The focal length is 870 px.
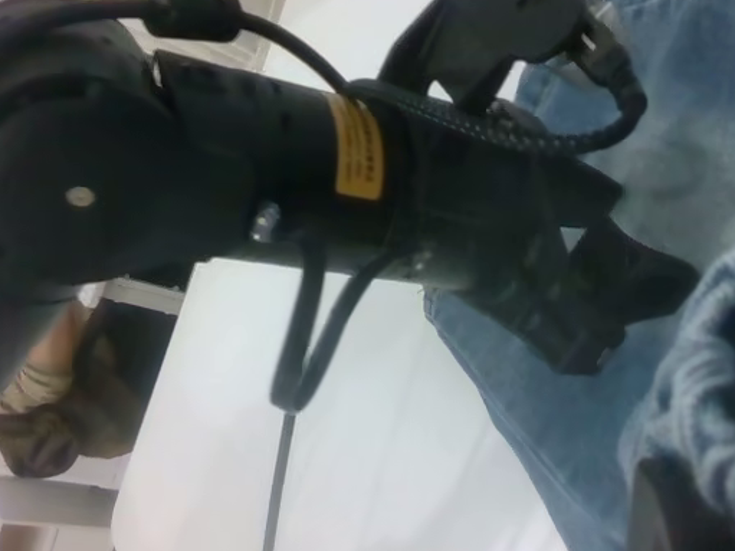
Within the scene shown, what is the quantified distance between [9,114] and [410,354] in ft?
1.157

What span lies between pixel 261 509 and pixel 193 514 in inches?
4.67

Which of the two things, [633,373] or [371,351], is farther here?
[371,351]

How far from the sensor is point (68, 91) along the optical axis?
19.8 cm

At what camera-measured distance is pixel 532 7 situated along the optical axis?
0.265 m

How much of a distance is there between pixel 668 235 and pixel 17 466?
1.819m

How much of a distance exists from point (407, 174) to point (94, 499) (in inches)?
126.06

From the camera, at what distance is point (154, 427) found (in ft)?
2.772

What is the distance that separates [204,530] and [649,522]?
2.036ft

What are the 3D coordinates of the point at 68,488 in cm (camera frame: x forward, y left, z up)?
(319.8, 107.9, -77.0)

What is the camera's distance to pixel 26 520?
3.023m

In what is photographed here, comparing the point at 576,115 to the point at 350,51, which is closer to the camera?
the point at 576,115

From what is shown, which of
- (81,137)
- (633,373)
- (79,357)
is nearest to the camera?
(81,137)

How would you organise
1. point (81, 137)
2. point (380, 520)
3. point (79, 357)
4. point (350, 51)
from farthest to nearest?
point (79, 357), point (350, 51), point (380, 520), point (81, 137)

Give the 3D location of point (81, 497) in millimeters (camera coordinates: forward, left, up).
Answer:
(3178, 1026, -797)

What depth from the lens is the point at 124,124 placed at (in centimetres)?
20.4

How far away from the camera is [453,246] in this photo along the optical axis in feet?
0.876

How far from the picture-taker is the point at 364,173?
0.242m

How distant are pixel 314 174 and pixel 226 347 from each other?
532mm

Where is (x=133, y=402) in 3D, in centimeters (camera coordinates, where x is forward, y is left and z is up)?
(198.4, 52.7, -28.5)

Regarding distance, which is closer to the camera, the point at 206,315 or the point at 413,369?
the point at 413,369

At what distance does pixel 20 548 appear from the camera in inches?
121.31

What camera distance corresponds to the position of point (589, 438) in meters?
0.362
